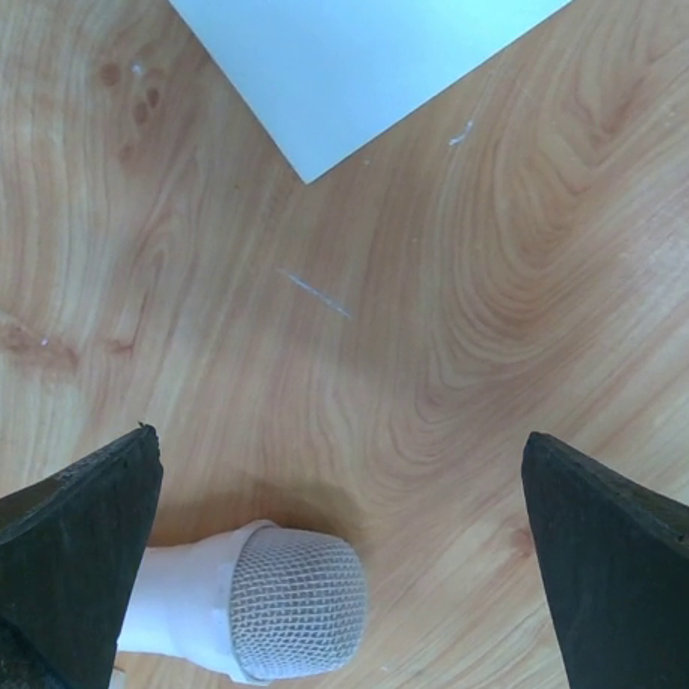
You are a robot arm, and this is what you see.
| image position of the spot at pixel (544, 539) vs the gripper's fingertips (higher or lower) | lower |
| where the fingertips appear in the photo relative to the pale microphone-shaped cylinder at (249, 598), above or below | above |
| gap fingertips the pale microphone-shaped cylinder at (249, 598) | 2.7 inches |
